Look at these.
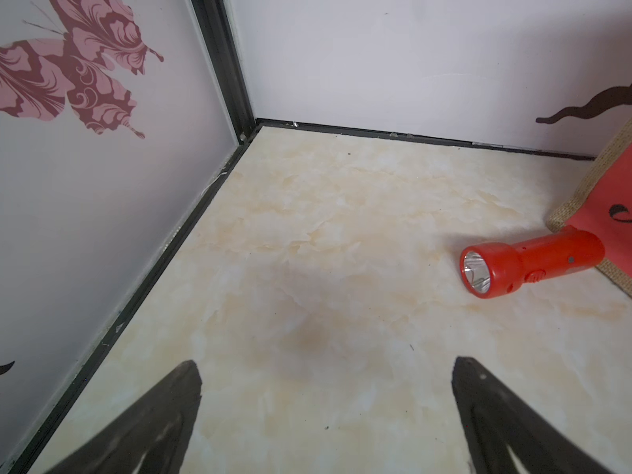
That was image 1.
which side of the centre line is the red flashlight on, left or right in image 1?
right

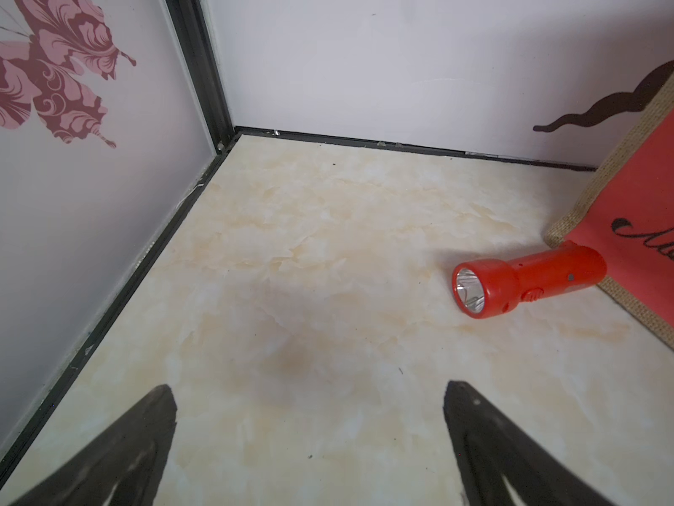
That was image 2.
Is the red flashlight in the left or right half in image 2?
right

